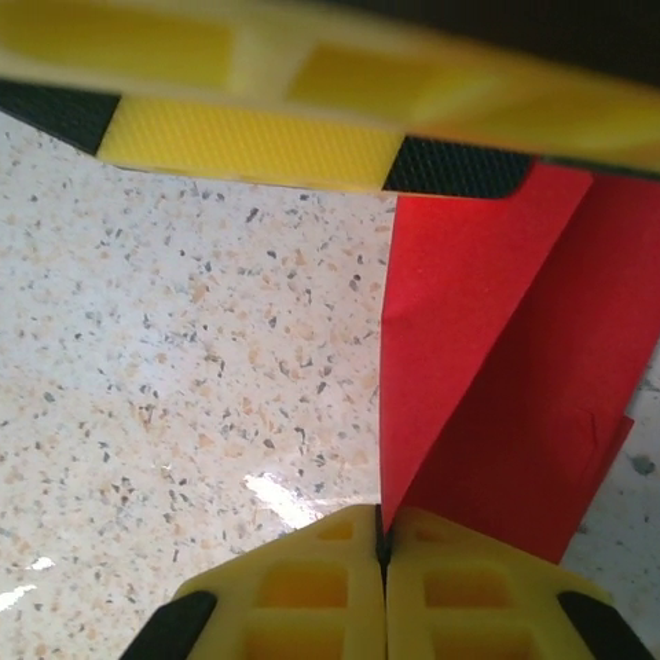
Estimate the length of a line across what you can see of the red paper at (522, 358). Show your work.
True size ≈ 5.1 cm
Edge pixels: (383, 336), (639, 377)
Apparent size = sqrt((639 - 383)^2 + (377 - 336)^2) = 259 px
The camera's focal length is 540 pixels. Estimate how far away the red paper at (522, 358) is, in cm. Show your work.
Depth = focal length * true size / apparent size = 540 * 5.1 / 259 = 10.6 cm
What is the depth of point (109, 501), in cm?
14.2
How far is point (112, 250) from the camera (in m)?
0.155
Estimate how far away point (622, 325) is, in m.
0.099
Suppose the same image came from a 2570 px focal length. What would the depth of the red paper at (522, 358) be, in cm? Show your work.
Depth = focal length * true size / apparent size = 2570 * 5.1 / 259 = 50.6 cm
